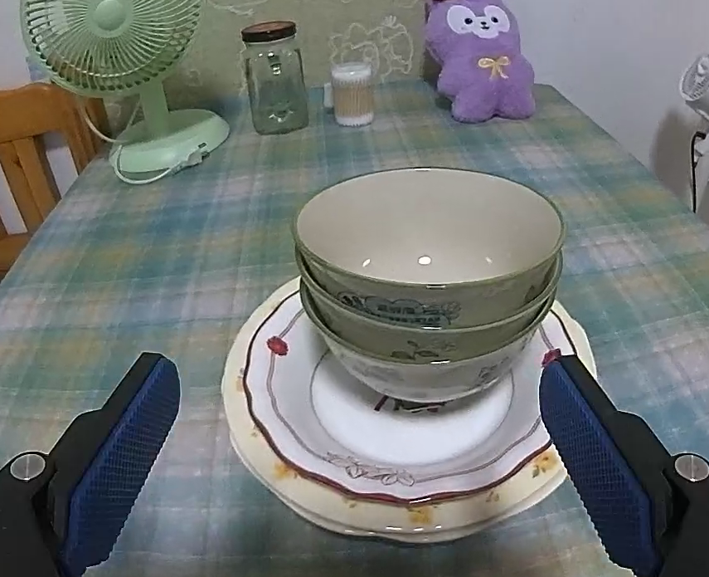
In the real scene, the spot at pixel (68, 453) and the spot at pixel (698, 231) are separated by 509 mm, point to point.
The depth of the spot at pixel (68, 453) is 78 mm.
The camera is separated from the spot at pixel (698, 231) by 408 mm.
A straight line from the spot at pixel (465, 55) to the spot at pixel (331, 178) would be 259 mm long.
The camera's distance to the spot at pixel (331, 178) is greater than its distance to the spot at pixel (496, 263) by 282 mm.
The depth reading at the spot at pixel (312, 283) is 212 mm.
